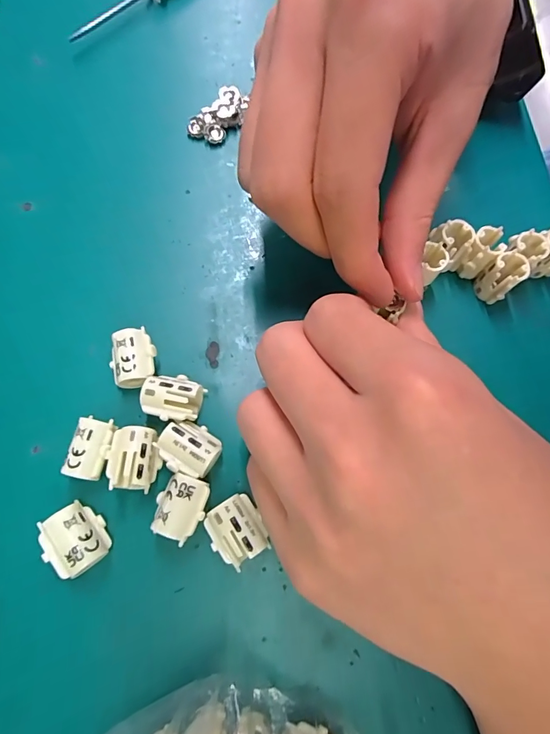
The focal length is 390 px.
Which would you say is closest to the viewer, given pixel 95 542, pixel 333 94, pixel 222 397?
pixel 333 94

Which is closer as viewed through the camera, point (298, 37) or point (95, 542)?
point (298, 37)

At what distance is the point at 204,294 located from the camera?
183 millimetres

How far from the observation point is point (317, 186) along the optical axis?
12.6cm

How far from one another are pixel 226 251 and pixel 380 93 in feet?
0.323

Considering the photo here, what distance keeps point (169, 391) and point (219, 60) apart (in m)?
0.201

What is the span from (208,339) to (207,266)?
37mm

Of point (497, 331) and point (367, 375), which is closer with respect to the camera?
point (367, 375)

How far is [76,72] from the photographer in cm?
21.9

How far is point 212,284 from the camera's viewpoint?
18.5 centimetres

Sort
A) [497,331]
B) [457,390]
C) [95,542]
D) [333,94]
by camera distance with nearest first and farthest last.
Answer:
[457,390]
[333,94]
[95,542]
[497,331]

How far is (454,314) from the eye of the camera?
190mm

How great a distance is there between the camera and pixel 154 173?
206 mm

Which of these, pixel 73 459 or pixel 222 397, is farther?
pixel 222 397

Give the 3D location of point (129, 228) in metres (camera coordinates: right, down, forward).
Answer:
(-0.071, -0.068, 0.194)

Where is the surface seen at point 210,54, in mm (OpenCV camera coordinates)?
(-37, -181, 229)

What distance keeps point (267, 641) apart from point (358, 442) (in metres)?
0.093

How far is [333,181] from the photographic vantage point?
120 mm

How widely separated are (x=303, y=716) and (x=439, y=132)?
0.669ft

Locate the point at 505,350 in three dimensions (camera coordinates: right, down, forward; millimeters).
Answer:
(106, -8, 182)

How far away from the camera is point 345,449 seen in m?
0.096

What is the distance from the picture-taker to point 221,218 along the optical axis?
0.195 meters

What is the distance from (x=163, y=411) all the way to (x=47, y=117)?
17.6cm
